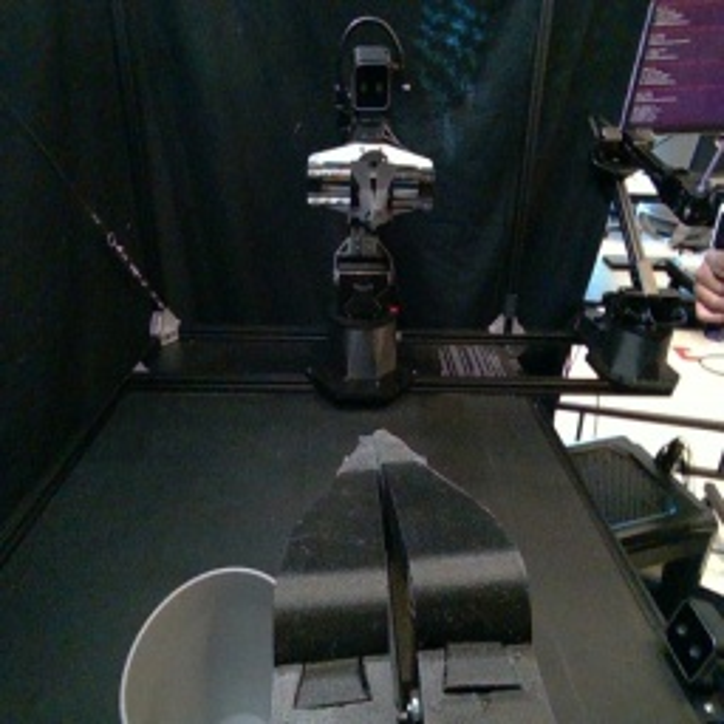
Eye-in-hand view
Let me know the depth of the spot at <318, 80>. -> Around 89.0 centimeters.
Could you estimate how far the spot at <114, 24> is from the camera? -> Around 81.6 centimeters.
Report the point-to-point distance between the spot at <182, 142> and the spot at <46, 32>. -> Around 27.5 centimeters.
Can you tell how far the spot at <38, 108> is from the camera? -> Around 65.5 centimeters.
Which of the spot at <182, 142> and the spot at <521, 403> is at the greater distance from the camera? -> The spot at <182, 142>.
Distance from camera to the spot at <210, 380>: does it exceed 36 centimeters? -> Yes.
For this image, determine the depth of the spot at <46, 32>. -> Around 67.0 centimeters.
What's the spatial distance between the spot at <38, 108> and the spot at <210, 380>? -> Around 40.2 centimeters.
